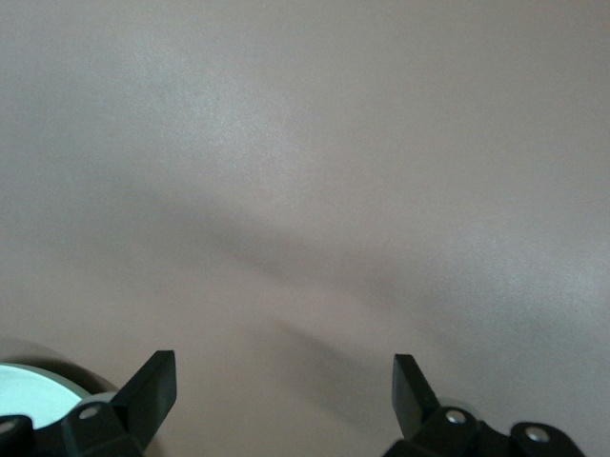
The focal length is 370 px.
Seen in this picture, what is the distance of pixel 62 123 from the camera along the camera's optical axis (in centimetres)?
25.5

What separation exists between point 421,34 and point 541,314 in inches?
7.80

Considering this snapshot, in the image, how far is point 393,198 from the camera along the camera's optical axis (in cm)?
24.3

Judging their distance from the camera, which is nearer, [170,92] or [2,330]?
[170,92]

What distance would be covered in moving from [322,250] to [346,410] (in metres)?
0.115

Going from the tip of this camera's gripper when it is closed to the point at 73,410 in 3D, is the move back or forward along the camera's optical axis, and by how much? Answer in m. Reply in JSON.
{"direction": "back", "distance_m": 0.058}

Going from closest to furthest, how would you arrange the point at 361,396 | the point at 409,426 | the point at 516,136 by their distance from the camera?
the point at 409,426, the point at 516,136, the point at 361,396

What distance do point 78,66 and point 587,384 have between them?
405mm

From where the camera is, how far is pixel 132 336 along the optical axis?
10.45 inches

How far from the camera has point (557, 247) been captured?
0.780ft

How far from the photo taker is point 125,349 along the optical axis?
0.267m

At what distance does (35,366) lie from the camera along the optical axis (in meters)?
0.273

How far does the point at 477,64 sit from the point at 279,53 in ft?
0.413

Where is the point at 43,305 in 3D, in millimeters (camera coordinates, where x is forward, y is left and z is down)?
(269, 194, 53)

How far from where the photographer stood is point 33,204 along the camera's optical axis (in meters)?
0.262

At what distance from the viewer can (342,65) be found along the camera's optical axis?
23.8 cm

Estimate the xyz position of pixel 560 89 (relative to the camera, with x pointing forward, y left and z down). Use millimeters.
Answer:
(229, -158, -89)

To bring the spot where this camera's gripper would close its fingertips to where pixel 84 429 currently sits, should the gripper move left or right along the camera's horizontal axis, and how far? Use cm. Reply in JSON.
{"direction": "left", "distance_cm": 5.0}

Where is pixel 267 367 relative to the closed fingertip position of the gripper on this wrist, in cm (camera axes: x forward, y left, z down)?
(9.5, 1.8, 3.3)

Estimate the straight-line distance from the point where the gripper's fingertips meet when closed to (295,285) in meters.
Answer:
0.092

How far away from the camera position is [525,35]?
0.228m

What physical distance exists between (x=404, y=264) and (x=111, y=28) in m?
0.253

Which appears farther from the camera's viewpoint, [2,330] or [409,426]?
[2,330]

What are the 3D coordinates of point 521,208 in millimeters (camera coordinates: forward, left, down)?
(237, -138, -15)

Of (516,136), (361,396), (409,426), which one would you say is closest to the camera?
(409,426)

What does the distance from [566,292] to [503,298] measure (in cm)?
4.0

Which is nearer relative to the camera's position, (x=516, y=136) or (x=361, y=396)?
(x=516, y=136)
